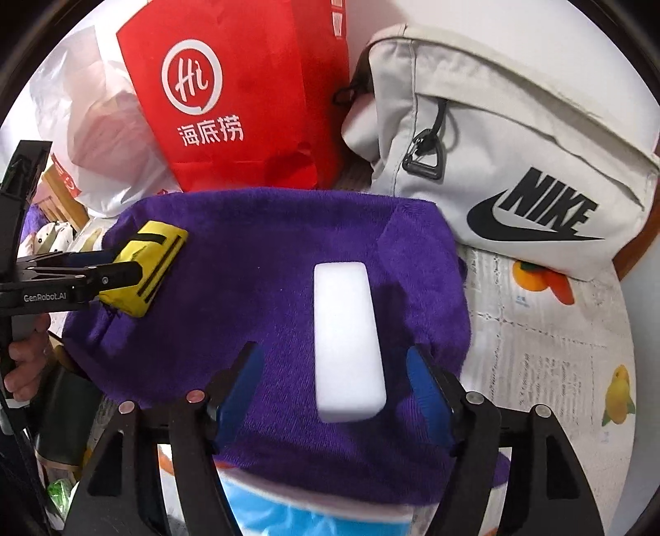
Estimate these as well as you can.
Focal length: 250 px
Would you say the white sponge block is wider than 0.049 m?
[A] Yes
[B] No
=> [B] No
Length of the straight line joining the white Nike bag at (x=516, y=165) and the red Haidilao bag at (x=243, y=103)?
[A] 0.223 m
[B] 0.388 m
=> [A] 0.223 m
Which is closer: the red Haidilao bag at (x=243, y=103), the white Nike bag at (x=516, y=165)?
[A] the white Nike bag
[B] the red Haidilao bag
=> [A] the white Nike bag
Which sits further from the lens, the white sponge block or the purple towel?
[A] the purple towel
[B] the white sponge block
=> [A] the purple towel
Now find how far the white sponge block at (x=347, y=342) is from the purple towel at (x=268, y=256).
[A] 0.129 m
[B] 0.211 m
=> [A] 0.129 m
